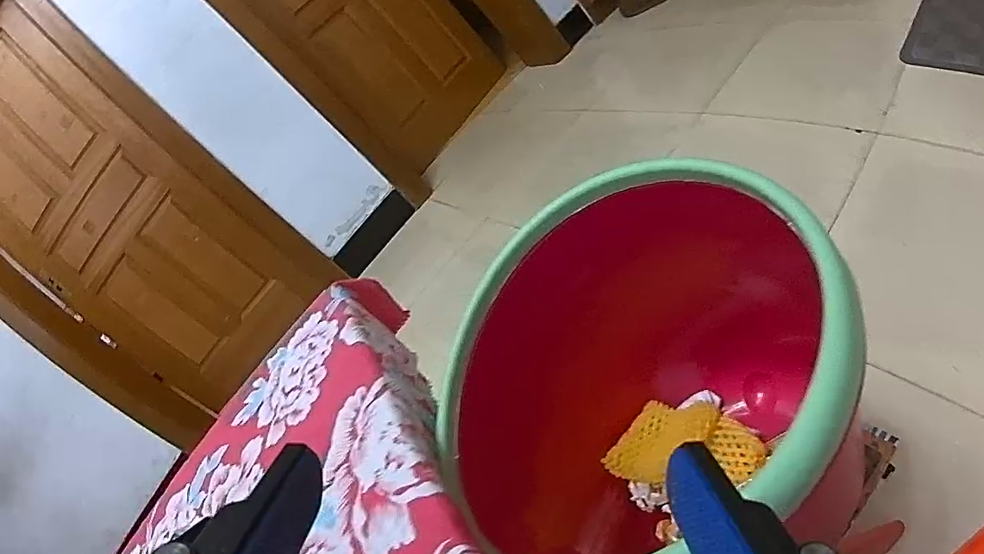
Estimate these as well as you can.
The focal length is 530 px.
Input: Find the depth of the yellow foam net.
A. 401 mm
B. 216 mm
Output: A.
